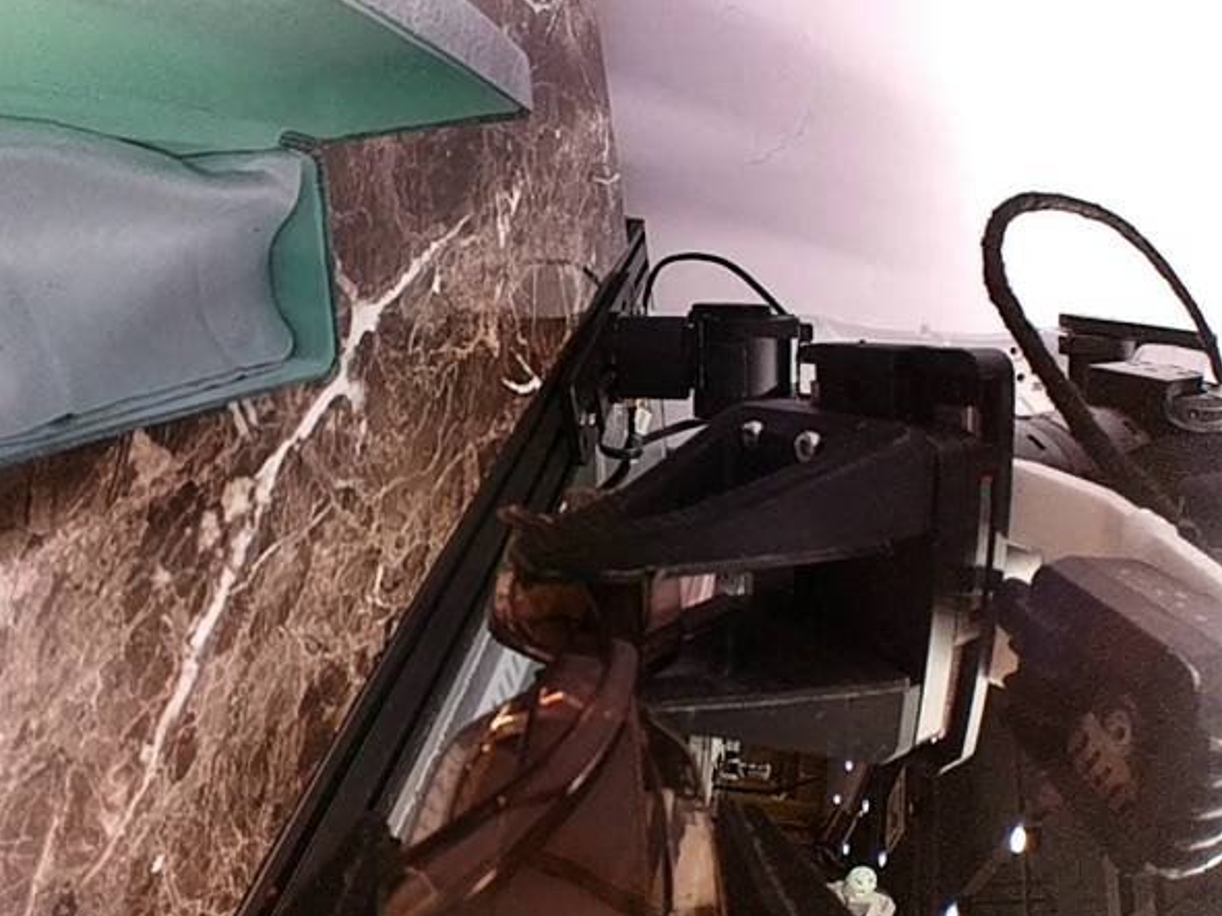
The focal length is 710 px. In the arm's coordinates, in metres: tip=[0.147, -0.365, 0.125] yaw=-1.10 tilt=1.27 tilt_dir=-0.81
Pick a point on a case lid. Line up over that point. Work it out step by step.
Case lid: at (193, 58)
Spot straight below the gripper: (68, 694)
Gap right in the image: about 0.013 m
Gap up in the image: about 0.129 m
Image right, in the arm's axes = (cos(yaw), sin(yaw)) = (cos(-1.10), sin(-1.10)) = (0.454, -0.891)
Image up, in the arm's axes = (-sin(yaw), cos(yaw)) = (0.891, 0.454)
Move = gap right * image right + gap up * image up = 0.013 * (0.454, -0.891) + 0.129 * (0.891, 0.454) = (0.121, 0.047) m
Goal = tip + move = (0.147, -0.365) + (0.121, 0.047) = (0.268, -0.318) m
Distance to move = sqrt(0.121^2 + 0.047^2) = 0.130 m
Lined up already (within 0.02 m)? 0.130 >= 0.02, so no
